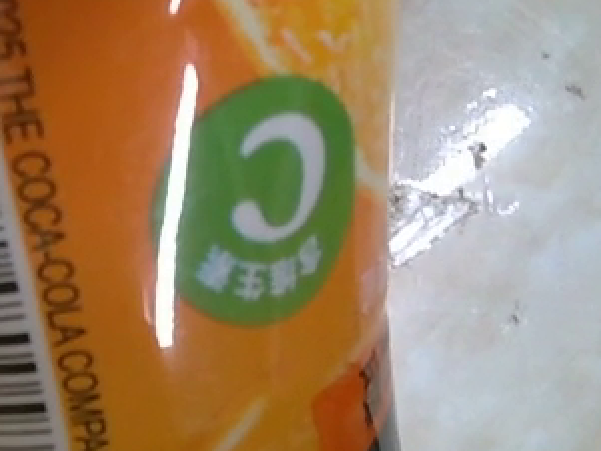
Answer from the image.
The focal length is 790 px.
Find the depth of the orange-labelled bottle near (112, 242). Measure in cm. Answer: 4.7 cm
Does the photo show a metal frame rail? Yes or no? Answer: no
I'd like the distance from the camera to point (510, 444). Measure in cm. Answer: 14.6 cm
